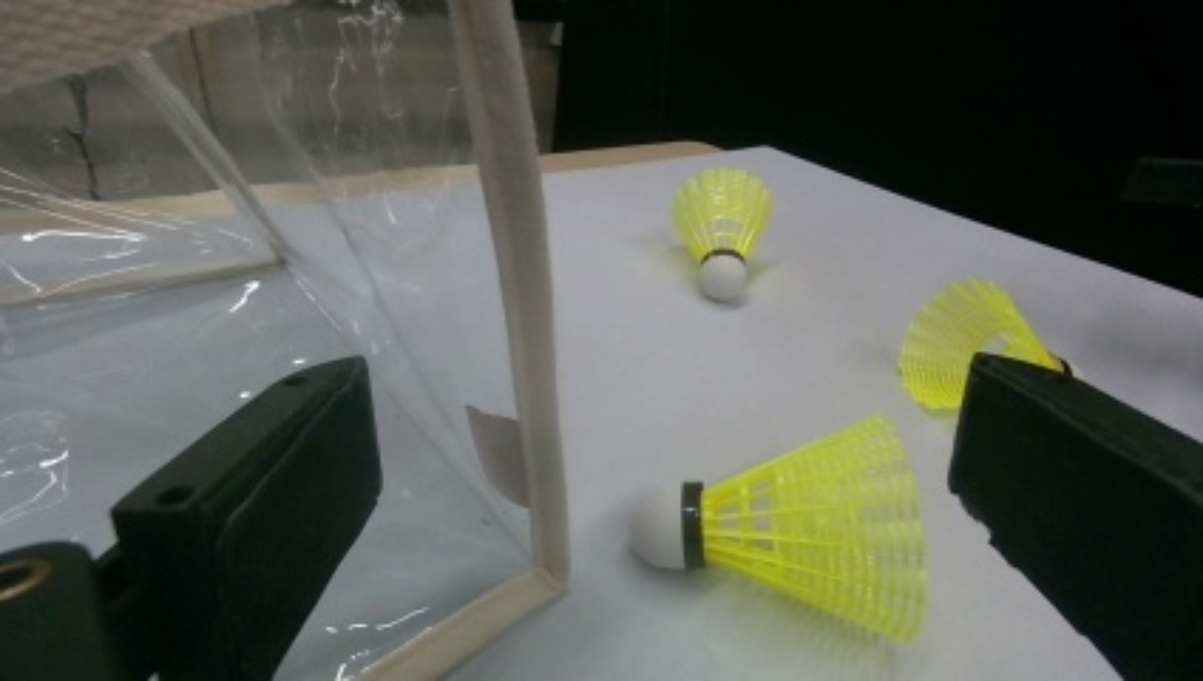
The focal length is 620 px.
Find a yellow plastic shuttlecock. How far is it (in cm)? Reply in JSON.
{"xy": [724, 200], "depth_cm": 37.6}
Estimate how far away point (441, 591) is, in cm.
17.7
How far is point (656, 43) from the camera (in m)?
1.039
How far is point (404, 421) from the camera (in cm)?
23.5
